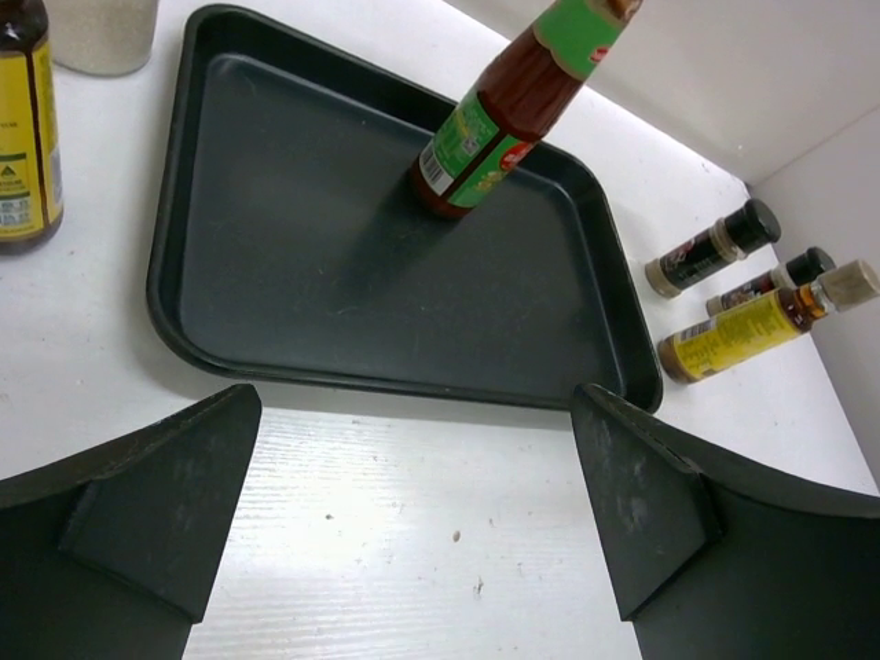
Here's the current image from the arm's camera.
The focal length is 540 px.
To line up with the black tray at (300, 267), the gripper must shift left.
From the fingertips, the distance to the slim bottle at (530, 83) comes to 21.6cm.
Measured along the approach axis, the fingertips are short of the black tray by 13.4cm.
